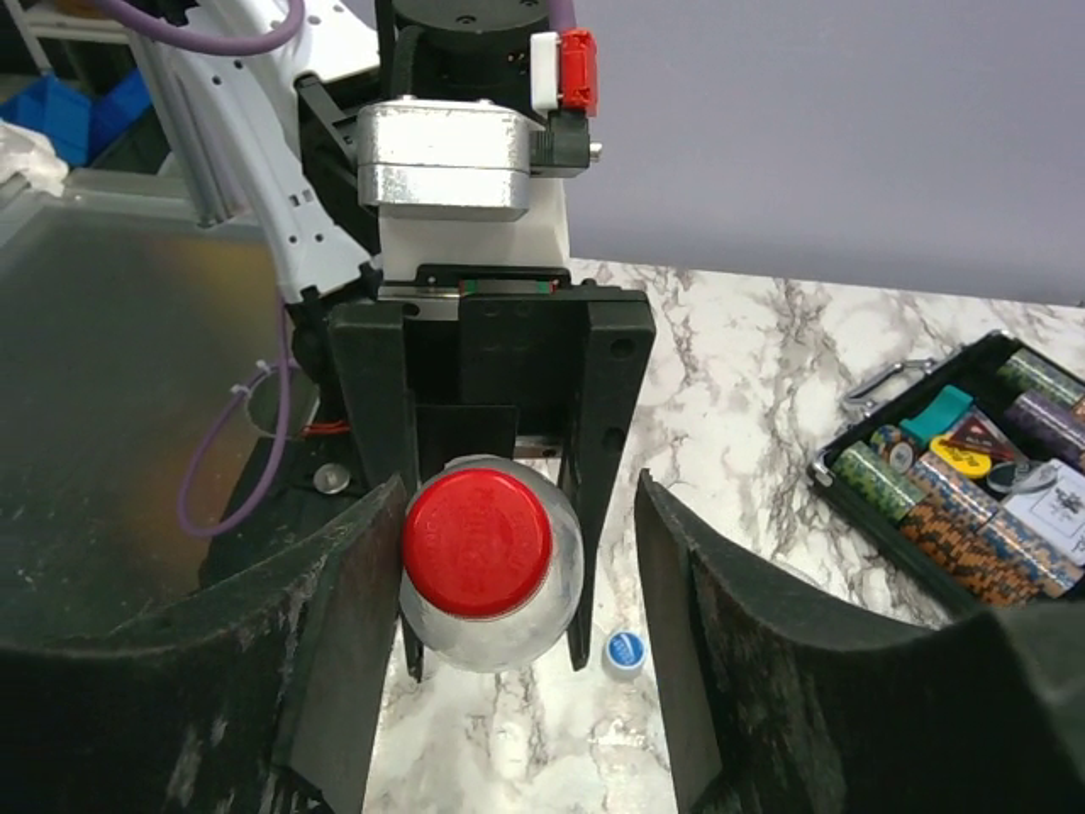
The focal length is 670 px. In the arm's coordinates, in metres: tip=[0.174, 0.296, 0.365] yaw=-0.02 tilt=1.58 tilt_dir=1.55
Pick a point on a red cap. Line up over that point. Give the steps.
Red cap: pixel (478, 540)
Spot straight below the gripper: (519, 498)
Error right in the image ≈ -0.008 m
Error up in the image ≈ -0.014 m
Image right, in the arm's axes = (cos(yaw), sin(yaw)) = (cos(-0.02), sin(-0.02)) = (1.000, -0.020)
Image up, in the arm's axes = (-sin(yaw), cos(yaw)) = (0.020, 1.000)
Move = error right × image right + error up × image up = -0.008 × (1.000, -0.020) + (-0.014) × (0.020, 1.000) = (-0.008, -0.014) m
Goal = tip + move = (0.174, 0.296) + (-0.008, -0.014) = (0.166, 0.282) m
Length of the move = √((-0.008)² + (-0.014)²) = 0.016 m
Lined up before the move (within 0.02 m)? 0.016 < 0.02, so yes
